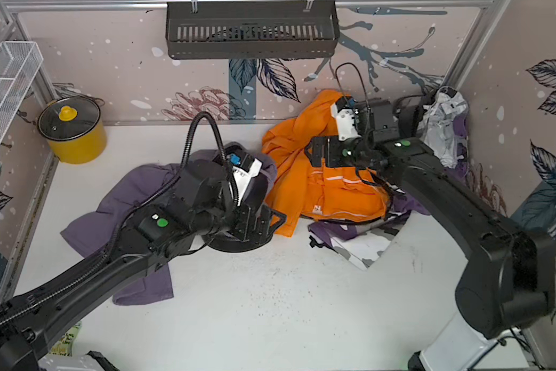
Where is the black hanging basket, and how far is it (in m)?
(198, 30), 1.082 m
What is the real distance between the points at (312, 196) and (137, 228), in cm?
61.2
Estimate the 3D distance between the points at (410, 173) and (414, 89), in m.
0.700
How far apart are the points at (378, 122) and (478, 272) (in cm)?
29.7
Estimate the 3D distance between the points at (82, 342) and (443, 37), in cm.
116.4
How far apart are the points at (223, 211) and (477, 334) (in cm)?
38.9
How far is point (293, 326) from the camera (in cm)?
84.1
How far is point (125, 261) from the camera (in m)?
0.505
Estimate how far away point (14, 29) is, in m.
0.982
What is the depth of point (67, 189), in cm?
109.6
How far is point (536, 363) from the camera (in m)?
0.816
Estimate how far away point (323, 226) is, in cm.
98.9
